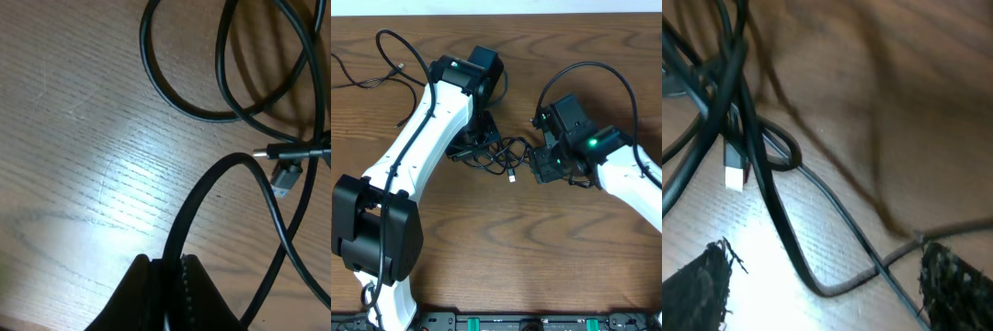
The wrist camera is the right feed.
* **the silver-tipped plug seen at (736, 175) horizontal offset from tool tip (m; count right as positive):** -0.05
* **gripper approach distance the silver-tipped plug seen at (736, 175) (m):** 0.10
